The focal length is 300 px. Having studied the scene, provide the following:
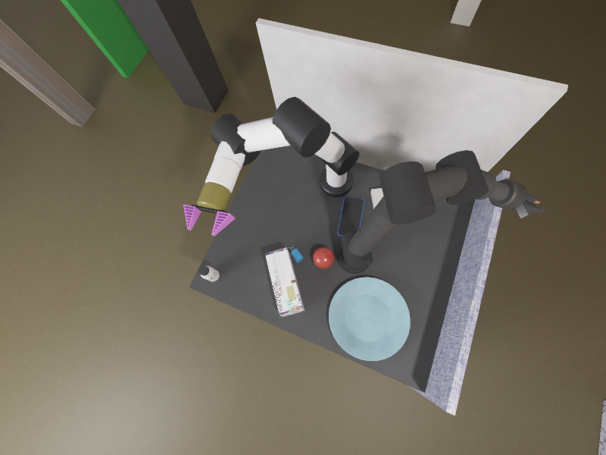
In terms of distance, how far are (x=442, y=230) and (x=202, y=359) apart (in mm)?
1290

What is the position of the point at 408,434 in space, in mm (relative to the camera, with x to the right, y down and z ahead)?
(475, 927, 1340)

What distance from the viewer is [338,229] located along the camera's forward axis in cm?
102.8

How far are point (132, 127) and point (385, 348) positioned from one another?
6.952 feet

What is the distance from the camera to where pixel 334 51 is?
859 millimetres

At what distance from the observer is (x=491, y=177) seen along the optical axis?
0.649 meters

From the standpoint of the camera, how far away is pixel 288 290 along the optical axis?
0.910 metres

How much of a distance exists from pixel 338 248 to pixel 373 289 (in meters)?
0.176

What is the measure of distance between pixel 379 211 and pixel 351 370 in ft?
3.626

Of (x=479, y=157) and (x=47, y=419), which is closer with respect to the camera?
(x=479, y=157)

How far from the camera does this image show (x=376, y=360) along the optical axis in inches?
34.16

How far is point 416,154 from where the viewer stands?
112.9 cm

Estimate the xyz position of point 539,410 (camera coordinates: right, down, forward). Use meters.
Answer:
(1.052, 0.813, 1.326)

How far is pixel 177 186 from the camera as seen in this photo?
1.874 m

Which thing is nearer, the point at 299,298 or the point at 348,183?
the point at 299,298

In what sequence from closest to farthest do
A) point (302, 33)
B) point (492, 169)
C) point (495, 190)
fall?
point (495, 190) → point (302, 33) → point (492, 169)

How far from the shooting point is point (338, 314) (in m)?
0.931
